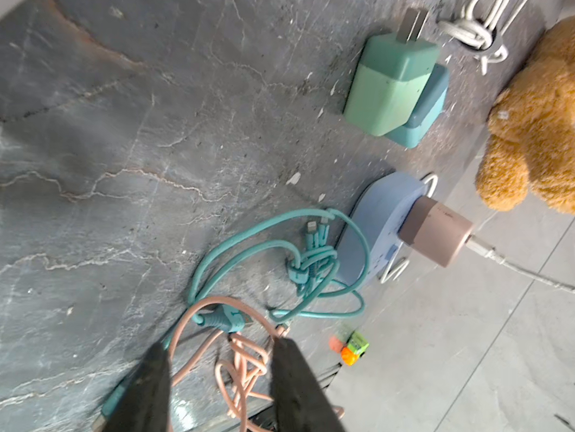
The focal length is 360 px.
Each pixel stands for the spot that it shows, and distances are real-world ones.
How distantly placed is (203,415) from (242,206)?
8.01 inches

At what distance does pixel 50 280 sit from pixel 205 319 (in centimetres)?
10.1

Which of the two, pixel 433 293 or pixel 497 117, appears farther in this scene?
pixel 433 293

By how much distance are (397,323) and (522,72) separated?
48.0cm

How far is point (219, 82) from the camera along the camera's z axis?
126 mm

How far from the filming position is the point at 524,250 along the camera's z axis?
0.78 meters

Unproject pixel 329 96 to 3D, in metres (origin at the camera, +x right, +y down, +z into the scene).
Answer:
(0.021, -0.061, 0.195)

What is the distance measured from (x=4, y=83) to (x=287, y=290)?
0.26 metres

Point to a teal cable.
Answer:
(318, 264)

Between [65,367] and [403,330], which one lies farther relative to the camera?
[403,330]

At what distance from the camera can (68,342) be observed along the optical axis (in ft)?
0.45

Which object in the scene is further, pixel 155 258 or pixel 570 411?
pixel 570 411

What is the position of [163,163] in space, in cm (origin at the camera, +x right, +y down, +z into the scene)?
(-4.5, -1.8, 12.5)

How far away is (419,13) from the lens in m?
0.18

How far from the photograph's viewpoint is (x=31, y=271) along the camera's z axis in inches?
4.15

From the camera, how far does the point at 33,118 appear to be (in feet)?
0.26

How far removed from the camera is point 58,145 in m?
0.09

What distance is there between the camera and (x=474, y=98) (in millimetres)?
487
